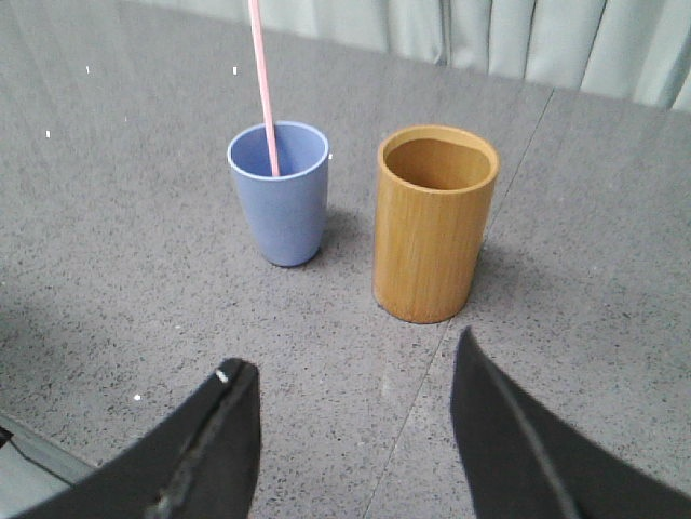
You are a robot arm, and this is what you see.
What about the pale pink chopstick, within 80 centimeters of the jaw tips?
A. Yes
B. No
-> A
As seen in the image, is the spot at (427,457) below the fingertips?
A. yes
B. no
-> A
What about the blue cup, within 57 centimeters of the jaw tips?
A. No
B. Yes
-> B
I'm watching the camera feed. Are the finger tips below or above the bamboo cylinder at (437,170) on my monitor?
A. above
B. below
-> B
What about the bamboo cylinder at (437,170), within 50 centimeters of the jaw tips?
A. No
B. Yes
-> B
